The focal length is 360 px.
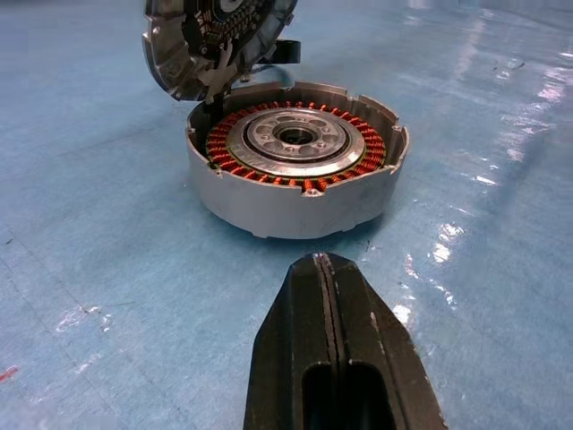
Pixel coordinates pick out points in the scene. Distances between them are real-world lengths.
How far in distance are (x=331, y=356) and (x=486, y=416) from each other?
6.8cm

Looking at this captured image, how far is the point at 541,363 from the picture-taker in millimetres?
112

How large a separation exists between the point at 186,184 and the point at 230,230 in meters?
0.039

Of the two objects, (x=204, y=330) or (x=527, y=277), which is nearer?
(x=204, y=330)

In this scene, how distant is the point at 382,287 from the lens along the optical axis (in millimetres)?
130

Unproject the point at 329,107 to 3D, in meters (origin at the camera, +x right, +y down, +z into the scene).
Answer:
(0.023, -0.059, 0.187)

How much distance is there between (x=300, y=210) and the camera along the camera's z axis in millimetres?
122

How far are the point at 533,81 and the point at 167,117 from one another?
12.30 inches

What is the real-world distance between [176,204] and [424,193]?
119 mm

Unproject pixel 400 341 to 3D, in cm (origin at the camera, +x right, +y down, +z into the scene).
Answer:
(2.1, 2.3, 6.6)

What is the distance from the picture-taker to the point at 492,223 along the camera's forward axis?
0.527ft

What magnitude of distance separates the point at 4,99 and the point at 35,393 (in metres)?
0.219

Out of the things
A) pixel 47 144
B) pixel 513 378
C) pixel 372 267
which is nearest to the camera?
pixel 513 378

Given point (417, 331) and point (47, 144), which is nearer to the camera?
point (417, 331)

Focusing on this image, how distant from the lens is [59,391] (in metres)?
0.097

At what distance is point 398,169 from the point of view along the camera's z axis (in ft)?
0.443

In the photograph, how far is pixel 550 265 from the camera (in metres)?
0.143

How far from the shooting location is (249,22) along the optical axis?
161 mm

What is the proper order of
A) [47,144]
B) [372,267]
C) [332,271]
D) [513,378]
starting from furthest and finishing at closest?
[47,144] → [372,267] → [513,378] → [332,271]

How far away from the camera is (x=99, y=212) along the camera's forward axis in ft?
0.496

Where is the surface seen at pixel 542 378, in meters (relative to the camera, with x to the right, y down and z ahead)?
(0.079, 0.050, 0.108)

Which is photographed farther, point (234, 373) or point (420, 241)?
point (420, 241)

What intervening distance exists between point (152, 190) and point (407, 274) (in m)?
0.118
